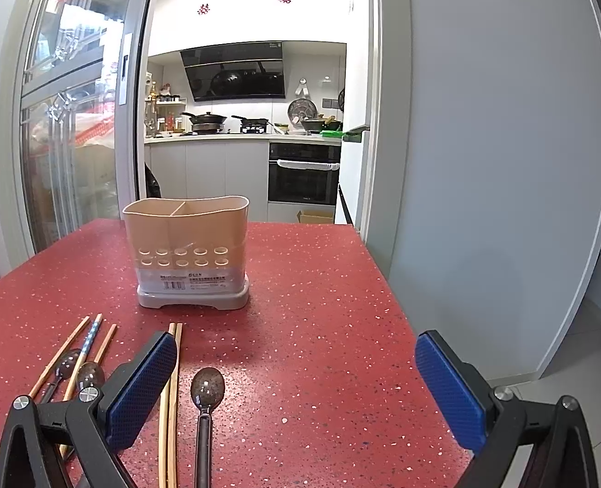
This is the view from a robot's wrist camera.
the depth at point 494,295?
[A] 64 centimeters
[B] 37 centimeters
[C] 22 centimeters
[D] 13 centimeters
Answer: A
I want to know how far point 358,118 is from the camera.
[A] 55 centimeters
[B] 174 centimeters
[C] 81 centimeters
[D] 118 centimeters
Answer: C
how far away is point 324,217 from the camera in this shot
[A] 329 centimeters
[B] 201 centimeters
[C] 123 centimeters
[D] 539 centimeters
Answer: B
